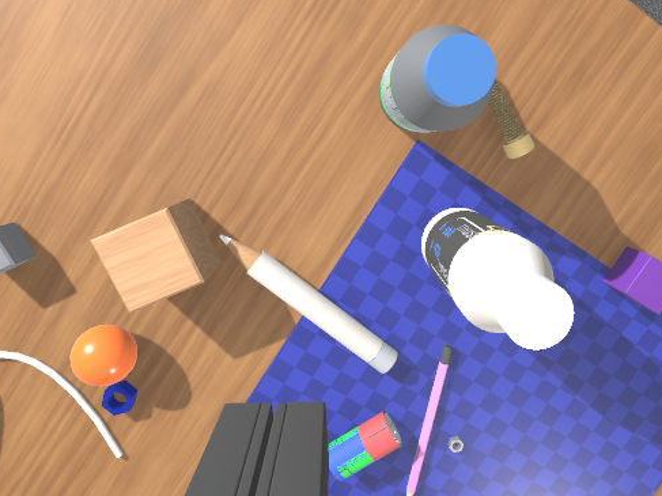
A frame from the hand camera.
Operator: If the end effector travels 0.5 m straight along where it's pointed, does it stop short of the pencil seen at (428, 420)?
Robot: nope
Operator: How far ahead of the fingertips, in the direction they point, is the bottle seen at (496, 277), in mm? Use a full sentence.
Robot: Along the tool axis, the bottle seen at (496, 277) sits beyond the tool tip by 113 mm.
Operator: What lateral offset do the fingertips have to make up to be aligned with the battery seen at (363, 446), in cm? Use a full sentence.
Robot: Measured left/right from the fingertips, the battery seen at (363, 446) sits 1.9 cm to the right.
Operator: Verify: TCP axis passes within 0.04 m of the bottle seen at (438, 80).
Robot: nope
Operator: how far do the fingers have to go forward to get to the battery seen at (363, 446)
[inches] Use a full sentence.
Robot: Depth-wise, along the approach, the battery seen at (363, 446) lies in front of the fingers by 7.0 in.
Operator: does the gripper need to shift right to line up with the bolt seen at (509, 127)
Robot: yep
